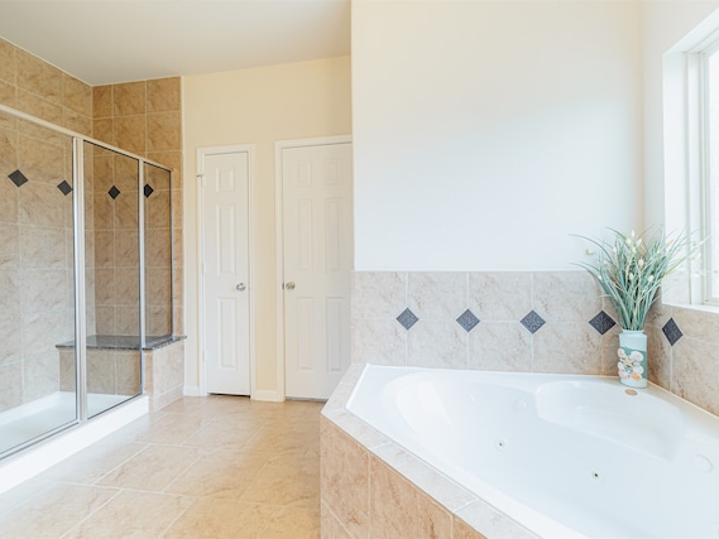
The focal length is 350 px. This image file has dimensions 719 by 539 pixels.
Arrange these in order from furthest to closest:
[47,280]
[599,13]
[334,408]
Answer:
[47,280], [599,13], [334,408]

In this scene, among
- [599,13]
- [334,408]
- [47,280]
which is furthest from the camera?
[47,280]

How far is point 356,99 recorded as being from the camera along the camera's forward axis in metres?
1.93

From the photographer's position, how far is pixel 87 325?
249cm

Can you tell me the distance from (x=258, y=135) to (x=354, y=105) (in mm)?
1154

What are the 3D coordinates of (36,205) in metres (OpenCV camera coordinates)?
(-2.28, -0.45, 2.46)

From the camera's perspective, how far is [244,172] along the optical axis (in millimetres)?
2801

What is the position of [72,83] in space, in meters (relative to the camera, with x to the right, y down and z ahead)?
(-2.34, -1.51, 2.85)

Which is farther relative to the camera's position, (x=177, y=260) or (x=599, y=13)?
(x=177, y=260)

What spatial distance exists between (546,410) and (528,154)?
4.03ft

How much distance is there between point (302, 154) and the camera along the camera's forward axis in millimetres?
2706

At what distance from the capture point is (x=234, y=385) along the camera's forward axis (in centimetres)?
283

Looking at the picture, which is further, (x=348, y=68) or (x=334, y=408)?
(x=348, y=68)

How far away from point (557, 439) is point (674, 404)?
0.45 m

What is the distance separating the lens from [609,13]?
1.72 meters

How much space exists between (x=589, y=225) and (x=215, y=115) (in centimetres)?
275

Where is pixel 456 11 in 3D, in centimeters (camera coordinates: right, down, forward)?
(50, -134, 183)

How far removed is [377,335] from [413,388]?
361mm

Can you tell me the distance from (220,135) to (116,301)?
155 centimetres

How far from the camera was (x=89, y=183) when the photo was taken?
248 centimetres

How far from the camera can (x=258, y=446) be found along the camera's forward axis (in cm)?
205

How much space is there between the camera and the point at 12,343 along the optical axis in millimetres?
2339

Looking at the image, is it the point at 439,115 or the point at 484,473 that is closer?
the point at 484,473
